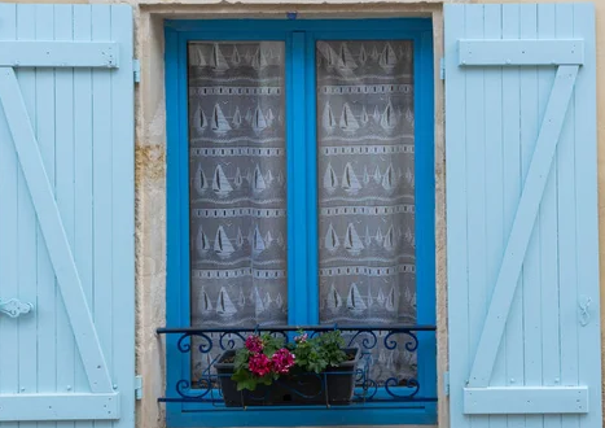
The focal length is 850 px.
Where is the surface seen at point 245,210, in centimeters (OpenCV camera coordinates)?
(-24, -1, 358)

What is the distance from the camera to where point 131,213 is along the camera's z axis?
321 cm

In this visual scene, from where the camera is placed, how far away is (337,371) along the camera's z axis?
123 inches

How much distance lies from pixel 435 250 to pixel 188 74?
1.27m

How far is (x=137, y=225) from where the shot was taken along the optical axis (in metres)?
3.30

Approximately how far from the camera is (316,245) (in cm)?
355

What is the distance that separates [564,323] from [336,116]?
124cm

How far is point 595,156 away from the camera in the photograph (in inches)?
124

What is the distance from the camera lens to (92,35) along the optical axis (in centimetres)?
321

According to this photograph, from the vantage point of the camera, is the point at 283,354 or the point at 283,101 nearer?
the point at 283,354

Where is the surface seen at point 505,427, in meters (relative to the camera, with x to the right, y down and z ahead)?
(0.76, 0.80, 3.17)

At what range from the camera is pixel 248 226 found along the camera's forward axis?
11.8ft

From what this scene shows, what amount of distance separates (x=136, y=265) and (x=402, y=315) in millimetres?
1116

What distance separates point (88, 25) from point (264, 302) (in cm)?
131

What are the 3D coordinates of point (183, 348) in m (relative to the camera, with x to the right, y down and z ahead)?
(-0.49, 0.55, 3.51)

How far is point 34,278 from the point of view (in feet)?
10.4

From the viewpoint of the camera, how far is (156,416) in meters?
3.41

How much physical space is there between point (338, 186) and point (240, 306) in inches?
25.7

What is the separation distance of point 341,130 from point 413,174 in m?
0.36
